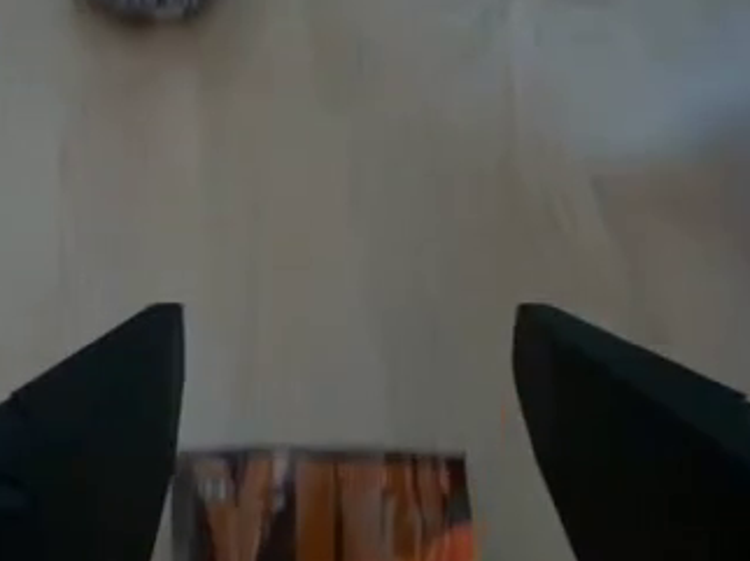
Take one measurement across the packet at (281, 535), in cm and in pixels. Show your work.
Physical span ≈ 7.1 cm
Endpoints: (175, 535), (473, 535)
Apparent span = 473 - 175 = 298 px
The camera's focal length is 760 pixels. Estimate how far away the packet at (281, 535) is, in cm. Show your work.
Distance = focal length × physical span / apparent span = 760 × 7.1 / 298 = 18.1 cm
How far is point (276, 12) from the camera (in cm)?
27.1
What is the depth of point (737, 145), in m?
0.272
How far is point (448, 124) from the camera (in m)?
0.256
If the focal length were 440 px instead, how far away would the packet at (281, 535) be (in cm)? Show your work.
Distance = focal length × physical span / apparent span = 440 × 7.1 / 298 = 10.5 cm
